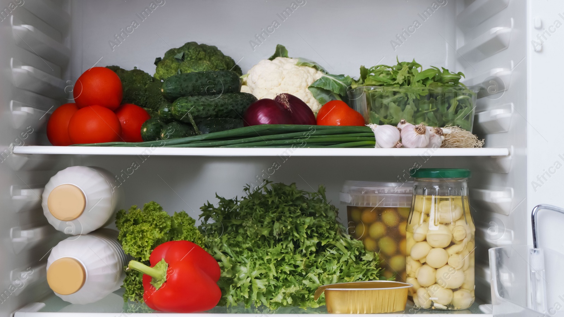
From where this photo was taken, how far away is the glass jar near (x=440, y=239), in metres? 0.552
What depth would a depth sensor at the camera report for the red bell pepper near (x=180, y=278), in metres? 0.512
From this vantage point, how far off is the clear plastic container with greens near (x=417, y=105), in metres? 0.592
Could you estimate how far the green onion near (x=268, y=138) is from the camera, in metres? 0.555
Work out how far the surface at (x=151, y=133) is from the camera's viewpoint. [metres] 0.587
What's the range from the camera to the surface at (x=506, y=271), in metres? 0.536
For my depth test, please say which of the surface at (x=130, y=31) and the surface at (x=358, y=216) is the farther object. surface at (x=130, y=31)
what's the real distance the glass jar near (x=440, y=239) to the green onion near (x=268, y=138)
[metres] 0.205
